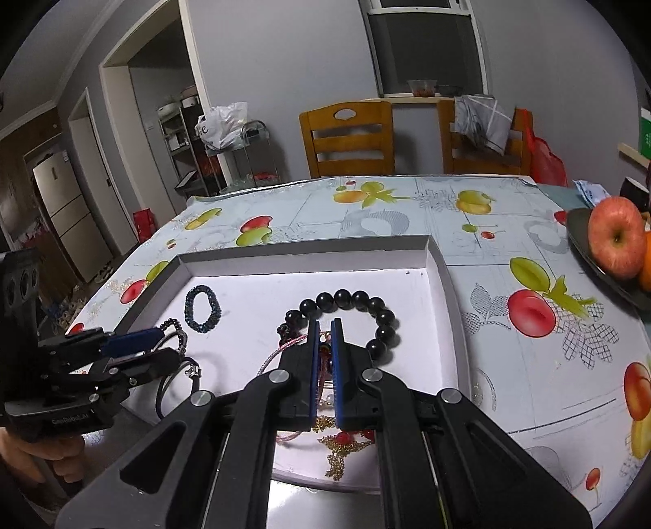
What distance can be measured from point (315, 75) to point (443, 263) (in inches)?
45.41

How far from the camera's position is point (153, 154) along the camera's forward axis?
1834 millimetres

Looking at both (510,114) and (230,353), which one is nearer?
(230,353)

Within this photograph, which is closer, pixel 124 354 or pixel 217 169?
pixel 124 354

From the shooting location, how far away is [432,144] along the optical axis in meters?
0.977

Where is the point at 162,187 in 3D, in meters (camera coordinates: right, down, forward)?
(-1.580, -0.782, 2.023)

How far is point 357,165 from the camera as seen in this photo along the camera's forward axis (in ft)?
3.355

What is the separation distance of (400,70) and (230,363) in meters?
1.292

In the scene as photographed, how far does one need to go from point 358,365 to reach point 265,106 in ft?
4.361

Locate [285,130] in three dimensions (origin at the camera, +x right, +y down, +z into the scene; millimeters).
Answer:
(-190, -691, 1131)

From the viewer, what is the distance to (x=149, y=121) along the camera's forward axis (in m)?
1.673

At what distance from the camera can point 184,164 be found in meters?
2.196

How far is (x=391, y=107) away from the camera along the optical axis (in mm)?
811

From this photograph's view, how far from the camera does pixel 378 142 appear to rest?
924 mm

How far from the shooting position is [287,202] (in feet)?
1.398

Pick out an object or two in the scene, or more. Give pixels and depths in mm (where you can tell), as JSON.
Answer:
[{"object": "apple", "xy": [614, 240]}, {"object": "fruit-print cloth", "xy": [529, 309], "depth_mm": 159}]

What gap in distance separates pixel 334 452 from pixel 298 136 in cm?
128.3

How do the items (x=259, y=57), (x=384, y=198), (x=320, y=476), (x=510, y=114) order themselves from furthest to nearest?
1. (x=259, y=57)
2. (x=510, y=114)
3. (x=384, y=198)
4. (x=320, y=476)
